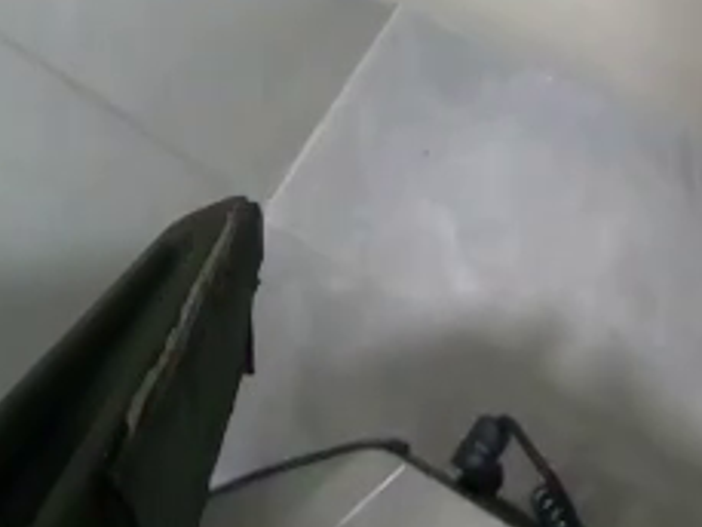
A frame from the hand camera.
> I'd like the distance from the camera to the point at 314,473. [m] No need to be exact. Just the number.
0.87
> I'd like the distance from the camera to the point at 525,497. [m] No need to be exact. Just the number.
0.83
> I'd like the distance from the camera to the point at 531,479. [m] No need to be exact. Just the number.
0.83
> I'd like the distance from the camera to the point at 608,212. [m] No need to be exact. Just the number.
0.86
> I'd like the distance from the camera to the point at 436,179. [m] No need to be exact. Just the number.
0.95
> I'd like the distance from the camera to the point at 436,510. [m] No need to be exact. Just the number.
0.83
